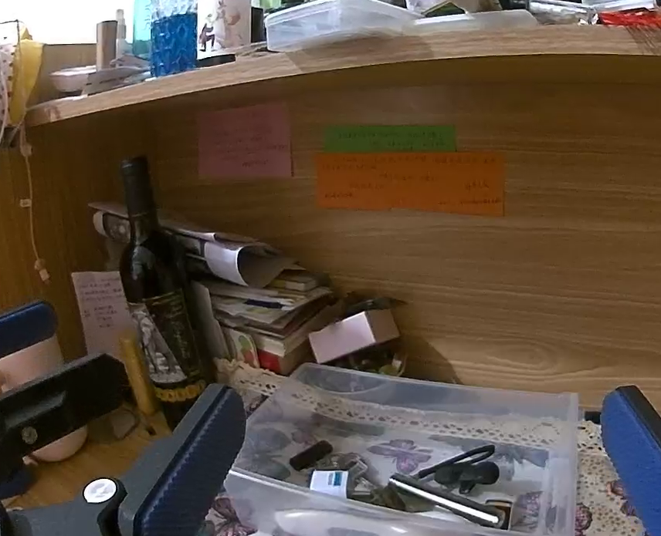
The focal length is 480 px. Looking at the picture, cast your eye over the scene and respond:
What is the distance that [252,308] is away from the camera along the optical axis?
0.48 meters

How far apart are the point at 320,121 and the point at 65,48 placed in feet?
1.08

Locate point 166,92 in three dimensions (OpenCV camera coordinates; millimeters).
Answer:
(-123, -124, 314)

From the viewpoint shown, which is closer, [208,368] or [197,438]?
[197,438]

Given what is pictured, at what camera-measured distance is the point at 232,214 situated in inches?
23.85

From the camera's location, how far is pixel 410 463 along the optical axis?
0.41m

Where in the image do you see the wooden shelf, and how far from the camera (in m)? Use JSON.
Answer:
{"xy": [511, 56], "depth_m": 0.207}

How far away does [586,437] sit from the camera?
1.247 ft

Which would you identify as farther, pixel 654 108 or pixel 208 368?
pixel 208 368

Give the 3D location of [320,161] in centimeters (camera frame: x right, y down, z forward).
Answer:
(-1.3, -11.7, 52.1)

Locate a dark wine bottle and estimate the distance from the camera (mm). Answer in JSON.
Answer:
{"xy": [160, 311], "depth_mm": 440}

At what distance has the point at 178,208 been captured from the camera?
2.139 feet

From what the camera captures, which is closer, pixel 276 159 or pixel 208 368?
pixel 208 368

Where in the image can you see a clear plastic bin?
[557,496]

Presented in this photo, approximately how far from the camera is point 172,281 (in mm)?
444

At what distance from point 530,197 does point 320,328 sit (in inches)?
9.79

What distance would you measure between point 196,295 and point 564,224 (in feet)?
1.23

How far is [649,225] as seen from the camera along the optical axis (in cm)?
36.9

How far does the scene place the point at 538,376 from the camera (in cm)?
47.0

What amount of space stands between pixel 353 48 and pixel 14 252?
1.441 feet

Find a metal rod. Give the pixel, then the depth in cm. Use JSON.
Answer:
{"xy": [445, 500], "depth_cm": 33.2}
